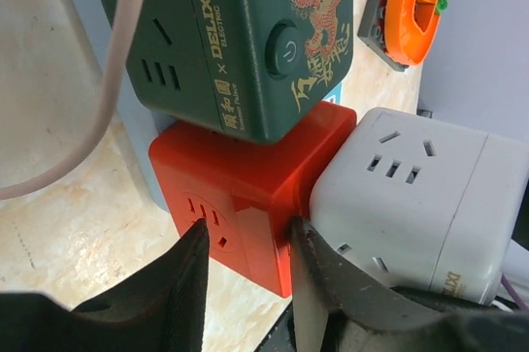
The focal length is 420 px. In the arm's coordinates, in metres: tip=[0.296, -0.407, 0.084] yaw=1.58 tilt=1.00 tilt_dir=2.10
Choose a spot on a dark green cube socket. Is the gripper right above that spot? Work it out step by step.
Dark green cube socket: pixel (240, 27)
Going straight down, the gripper lands at: (250, 226)
Error right in the picture ≈ -0.020 m
Error up in the picture ≈ 0.070 m
Picture right, in the arm's axes = (cos(yaw), sin(yaw)) = (cos(1.58), sin(1.58)) = (-0.009, 1.000)
Picture up, in the arm's axes = (-sin(yaw), cos(yaw)) = (-1.000, -0.009)
Move = error right × picture right + error up × picture up = -0.020 × (-0.009, 1.000) + 0.070 × (-1.000, -0.009) = (-0.070, -0.021) m
New position = tip + move = (0.296, -0.407) + (-0.070, -0.021) = (0.226, -0.428) m
Length of the move = √((-0.070)² + (-0.021)²) = 0.073 m
Lined up (within 0.02 m)? 0.073 ≥ 0.02, so no
